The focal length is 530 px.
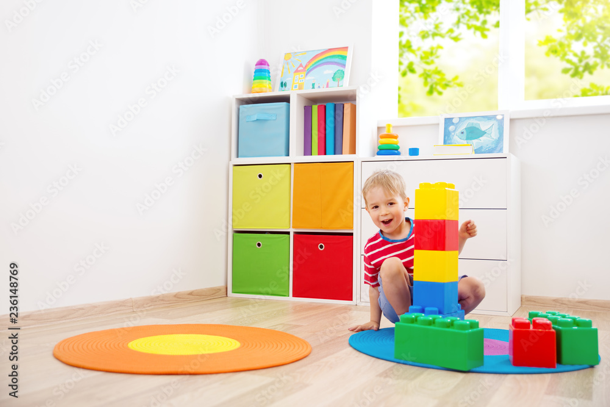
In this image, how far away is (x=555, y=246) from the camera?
2.53 m

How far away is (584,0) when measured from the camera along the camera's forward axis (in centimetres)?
299

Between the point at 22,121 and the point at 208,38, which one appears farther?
the point at 208,38

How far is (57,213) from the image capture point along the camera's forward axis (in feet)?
6.15

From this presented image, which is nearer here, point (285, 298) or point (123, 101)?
point (123, 101)

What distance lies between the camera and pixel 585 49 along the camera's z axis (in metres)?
2.98

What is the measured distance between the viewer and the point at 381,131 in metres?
2.96

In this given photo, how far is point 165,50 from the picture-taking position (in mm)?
2408

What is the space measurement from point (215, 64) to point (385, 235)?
144 centimetres

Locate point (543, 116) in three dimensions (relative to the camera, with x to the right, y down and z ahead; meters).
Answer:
(1.16, -0.42, 2.58)

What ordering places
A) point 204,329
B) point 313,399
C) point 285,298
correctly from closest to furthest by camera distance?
1. point 313,399
2. point 204,329
3. point 285,298

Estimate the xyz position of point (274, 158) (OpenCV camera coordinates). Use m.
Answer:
(-0.15, -0.23, 2.70)

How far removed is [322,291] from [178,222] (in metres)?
0.76

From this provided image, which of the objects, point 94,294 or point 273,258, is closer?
point 94,294

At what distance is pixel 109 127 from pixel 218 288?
1.01 m

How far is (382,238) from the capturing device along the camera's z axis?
182 cm

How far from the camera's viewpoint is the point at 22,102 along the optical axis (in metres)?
1.76

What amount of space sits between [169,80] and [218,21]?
0.55m

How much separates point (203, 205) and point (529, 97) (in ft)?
5.99

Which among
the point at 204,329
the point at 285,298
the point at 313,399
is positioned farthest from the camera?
the point at 285,298

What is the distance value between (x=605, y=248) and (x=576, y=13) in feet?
4.56

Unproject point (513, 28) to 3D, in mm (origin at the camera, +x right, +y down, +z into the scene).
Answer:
(1120, -939, 2846)

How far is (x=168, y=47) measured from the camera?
2424 millimetres
